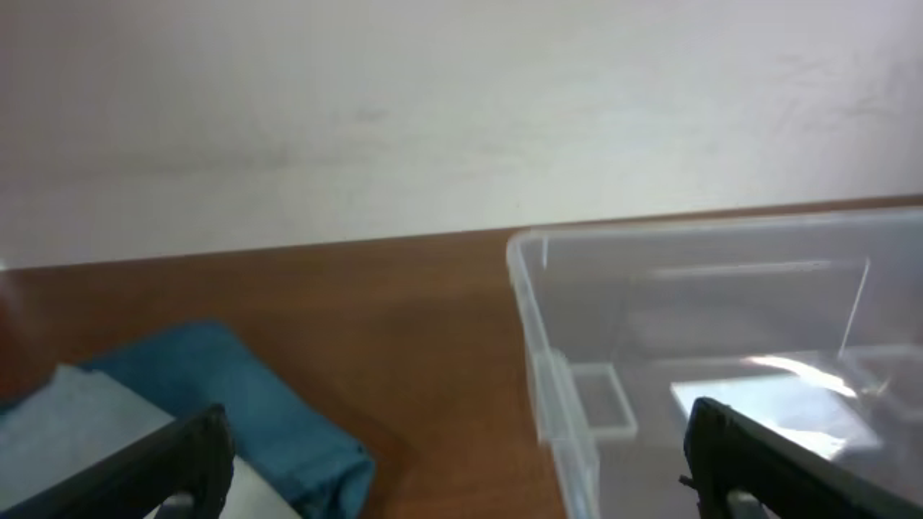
In which lateral direction, left or right, does the container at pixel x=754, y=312 sit relative to the gripper?
Answer:
Right
How far must I push the gripper forward so the fingertips line up with the blue cloth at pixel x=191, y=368 in m? No need to be exact.
Answer:
0.22 metres
How much farther forward along the gripper's pointing direction is the container than the fingertips in m? No need to be exact.
Answer:
0.26 metres
Sideways distance, fingertips to the blue cloth in m? No need to be exact.
Answer:
Left by 0.21 metres
